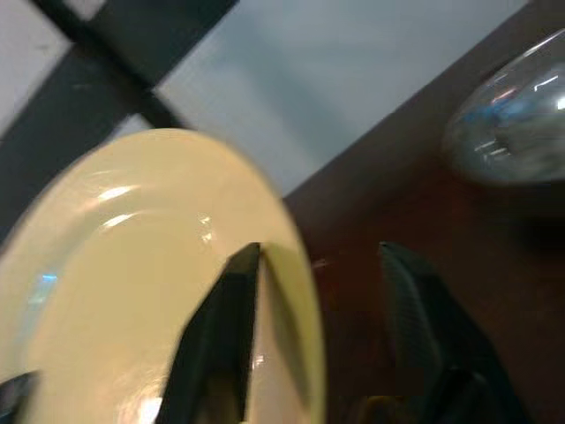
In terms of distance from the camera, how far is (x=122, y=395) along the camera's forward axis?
0.445 ft

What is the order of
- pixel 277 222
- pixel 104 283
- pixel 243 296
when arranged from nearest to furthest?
pixel 243 296 → pixel 277 222 → pixel 104 283

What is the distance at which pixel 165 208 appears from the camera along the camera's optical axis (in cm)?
14.8

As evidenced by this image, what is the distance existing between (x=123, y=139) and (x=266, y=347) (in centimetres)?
10.9

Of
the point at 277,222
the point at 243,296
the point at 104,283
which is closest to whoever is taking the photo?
the point at 243,296

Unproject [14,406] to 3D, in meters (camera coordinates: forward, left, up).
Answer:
(0.164, 0.124, -0.092)

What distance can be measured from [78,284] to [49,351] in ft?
0.104

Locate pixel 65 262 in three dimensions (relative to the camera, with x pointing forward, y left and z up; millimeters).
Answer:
(177, 109, -28)

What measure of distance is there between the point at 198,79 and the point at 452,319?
73.3 centimetres

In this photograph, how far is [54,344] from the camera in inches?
6.41

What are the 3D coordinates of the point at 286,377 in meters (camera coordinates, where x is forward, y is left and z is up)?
(0.102, -0.001, -0.049)

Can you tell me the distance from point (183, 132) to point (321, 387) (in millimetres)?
104

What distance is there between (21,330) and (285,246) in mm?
155

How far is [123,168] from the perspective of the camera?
15.8 centimetres

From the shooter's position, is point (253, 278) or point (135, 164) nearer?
point (253, 278)

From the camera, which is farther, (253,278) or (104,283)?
(104,283)

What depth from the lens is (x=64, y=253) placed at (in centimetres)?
17.7

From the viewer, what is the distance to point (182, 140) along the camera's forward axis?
141mm

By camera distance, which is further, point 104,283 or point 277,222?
point 104,283

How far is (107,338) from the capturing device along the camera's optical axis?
0.145 meters

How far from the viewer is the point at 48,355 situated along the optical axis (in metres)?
0.163

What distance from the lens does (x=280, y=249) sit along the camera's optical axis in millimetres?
111

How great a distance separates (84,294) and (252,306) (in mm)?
117
